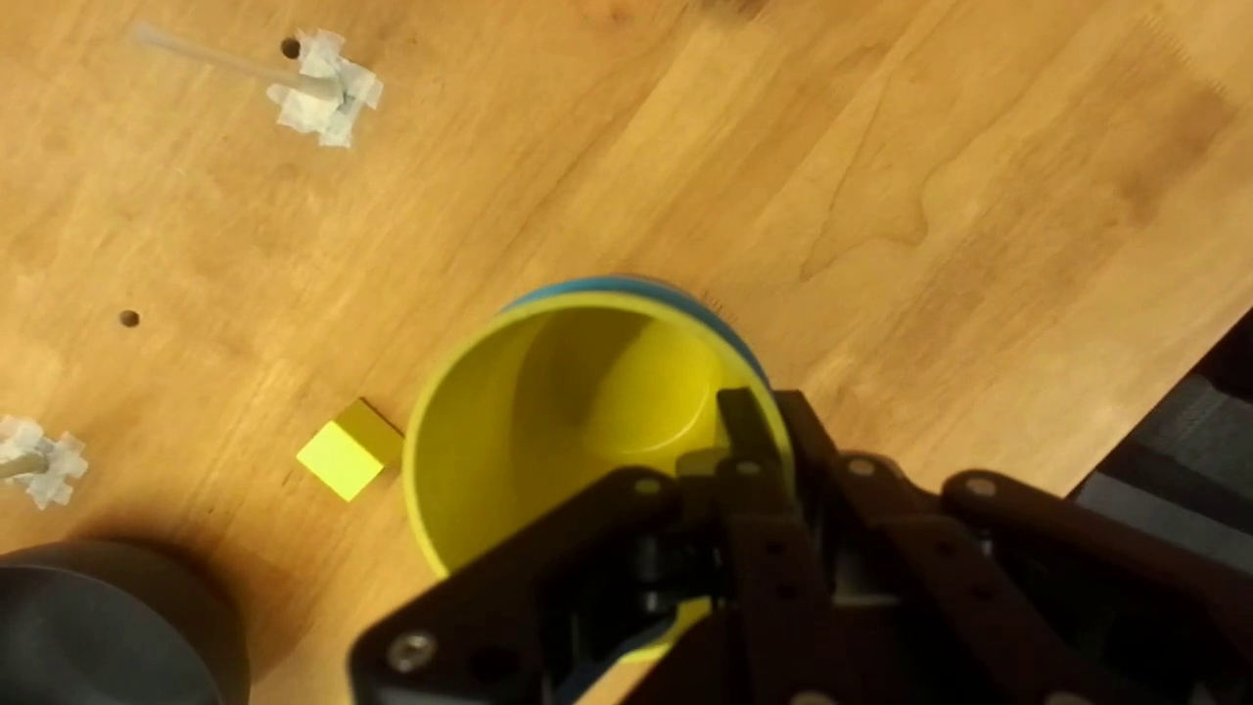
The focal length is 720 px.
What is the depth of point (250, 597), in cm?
40.3
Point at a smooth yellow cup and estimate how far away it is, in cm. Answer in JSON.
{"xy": [572, 395], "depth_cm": 22.5}
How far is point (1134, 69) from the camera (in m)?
0.331
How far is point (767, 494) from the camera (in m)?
0.119
